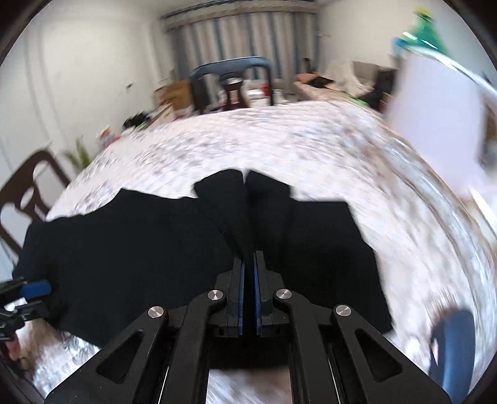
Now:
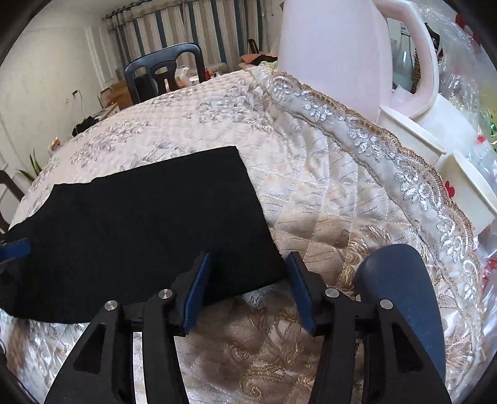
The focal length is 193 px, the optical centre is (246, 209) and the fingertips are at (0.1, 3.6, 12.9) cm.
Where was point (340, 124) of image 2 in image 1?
[443, 204]
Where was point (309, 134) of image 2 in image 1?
[413, 201]
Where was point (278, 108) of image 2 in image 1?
[388, 168]
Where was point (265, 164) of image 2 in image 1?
[377, 224]
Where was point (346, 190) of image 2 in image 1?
[434, 258]
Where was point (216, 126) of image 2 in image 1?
[320, 167]
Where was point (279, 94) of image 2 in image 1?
[394, 158]
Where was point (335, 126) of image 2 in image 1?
[439, 204]
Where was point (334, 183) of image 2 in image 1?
[427, 250]
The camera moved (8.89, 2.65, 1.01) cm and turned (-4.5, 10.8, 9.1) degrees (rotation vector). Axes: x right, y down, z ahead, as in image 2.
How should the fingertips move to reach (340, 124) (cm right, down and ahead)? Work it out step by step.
In image 1: (443, 204)
Lens distortion: significant, but it mostly cancels in the depth
Without the rotation = (443, 204) rotated by (4.5, -10.8, -9.1) degrees = (378, 166)
Shift in y = 166 - 124 = 42 px
Pixels from centre = 166 - 209 = -43 px
Depth = (focal length × move down - pixels from centre × move ahead) / shift = (193 × 2.65 - (-43) × 1.01) / 42 = (511.45 - (-43.43)) / 42 = 554.88 / 42 = 13.2 cm
Right of the camera ≈ 7.7 cm
Down from the camera ≈ -6.9 cm
Offset = (right, down, depth) - fingertips = (7.7, -6.9, 13.2) - (0.1, 3.6, 12.9) = (7.6, -10.5, 0.3) cm
Would closing now pinch that exact spot? no
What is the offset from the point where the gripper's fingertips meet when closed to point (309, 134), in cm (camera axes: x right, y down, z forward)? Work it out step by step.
In image 1: (413, 201)
Lens distortion: too large to triangulate
Depth by eye ≈ 17.6 cm
Right of the camera ≈ 6.3 cm
Down from the camera ≈ -7.5 cm
Offset = (right, down, depth) - fingertips = (6.3, -7.5, 17.6) - (0.1, 3.6, 12.9) = (6.2, -11.1, 4.7) cm
Would closing now pinch that exact spot? no
